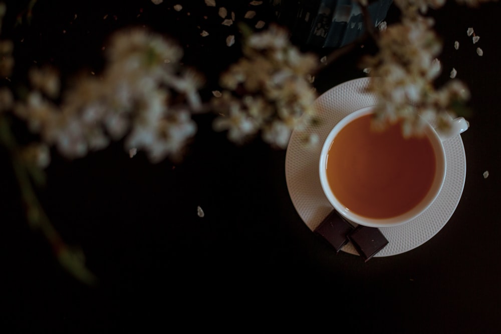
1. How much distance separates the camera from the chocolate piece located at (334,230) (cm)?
55.8 centimeters
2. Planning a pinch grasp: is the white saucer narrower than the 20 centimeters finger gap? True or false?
true
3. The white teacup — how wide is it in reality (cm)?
9.8 centimeters
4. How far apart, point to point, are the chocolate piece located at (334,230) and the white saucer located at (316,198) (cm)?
3.0 centimeters
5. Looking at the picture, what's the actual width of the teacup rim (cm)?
9.8 centimeters
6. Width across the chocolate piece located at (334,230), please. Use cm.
2.8 centimeters
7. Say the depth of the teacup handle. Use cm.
51.4 centimeters
